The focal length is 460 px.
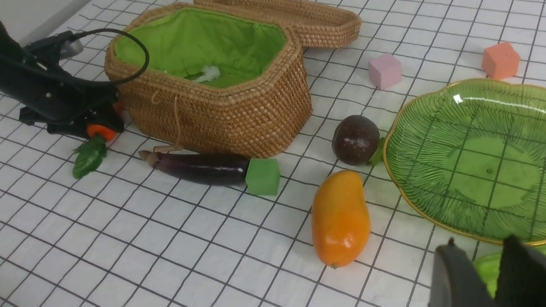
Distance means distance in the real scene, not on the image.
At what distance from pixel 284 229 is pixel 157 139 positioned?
0.876 ft

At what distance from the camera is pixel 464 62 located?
2.229ft

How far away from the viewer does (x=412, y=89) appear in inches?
26.14

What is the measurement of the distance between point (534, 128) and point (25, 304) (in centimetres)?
65.3

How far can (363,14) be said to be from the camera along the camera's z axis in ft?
2.682

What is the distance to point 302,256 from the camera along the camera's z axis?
515mm

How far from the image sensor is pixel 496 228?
485 mm

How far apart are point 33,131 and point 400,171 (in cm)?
59.0

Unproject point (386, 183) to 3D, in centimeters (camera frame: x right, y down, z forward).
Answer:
(14.1, 3.8, 56.0)

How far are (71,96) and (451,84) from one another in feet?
1.626

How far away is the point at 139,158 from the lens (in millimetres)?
681

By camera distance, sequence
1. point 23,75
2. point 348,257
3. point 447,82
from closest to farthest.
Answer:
point 348,257
point 23,75
point 447,82

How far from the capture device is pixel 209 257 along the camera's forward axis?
540 millimetres

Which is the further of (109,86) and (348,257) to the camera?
(109,86)

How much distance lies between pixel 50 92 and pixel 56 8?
54.9 centimetres

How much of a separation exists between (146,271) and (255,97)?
24.2 cm

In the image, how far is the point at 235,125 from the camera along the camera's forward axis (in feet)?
1.913

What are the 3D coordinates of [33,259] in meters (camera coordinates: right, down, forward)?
(-0.300, 0.135, 0.595)

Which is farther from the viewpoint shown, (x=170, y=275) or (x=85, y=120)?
(x=85, y=120)

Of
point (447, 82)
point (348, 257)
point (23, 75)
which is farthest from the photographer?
point (447, 82)

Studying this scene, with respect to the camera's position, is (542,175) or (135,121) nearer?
(542,175)

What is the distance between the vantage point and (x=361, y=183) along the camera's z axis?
52.9 centimetres

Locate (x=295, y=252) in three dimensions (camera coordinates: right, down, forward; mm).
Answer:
(26, 115, 521)
